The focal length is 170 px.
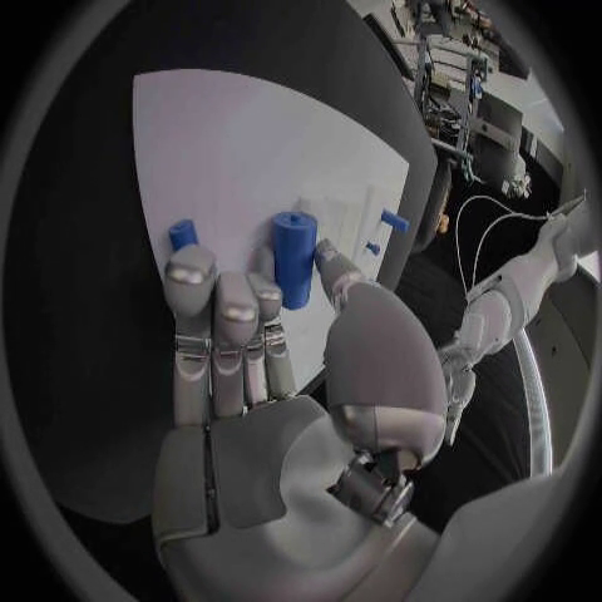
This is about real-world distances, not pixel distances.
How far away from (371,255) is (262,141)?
25.0cm

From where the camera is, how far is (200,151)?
2.80 inches

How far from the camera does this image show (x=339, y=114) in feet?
0.377

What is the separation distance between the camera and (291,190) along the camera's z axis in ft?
0.407

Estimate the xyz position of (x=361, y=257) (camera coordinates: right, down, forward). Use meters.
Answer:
(0.105, -0.054, 0.256)

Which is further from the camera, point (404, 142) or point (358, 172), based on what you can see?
point (404, 142)

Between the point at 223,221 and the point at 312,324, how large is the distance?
177mm

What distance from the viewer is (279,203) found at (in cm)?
12.3

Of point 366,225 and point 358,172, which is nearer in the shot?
point 358,172

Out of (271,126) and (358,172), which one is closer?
(271,126)

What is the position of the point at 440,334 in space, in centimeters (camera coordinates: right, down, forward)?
(125.1, 23.9, 113.5)

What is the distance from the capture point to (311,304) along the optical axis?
0.712ft

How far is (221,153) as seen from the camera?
0.080m

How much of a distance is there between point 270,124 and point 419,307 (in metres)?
1.683

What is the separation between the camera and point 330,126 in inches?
4.55

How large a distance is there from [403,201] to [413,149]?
0.310 ft

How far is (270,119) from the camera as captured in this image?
0.284 feet

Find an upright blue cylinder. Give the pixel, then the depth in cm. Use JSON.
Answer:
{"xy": [294, 257], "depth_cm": 12.4}
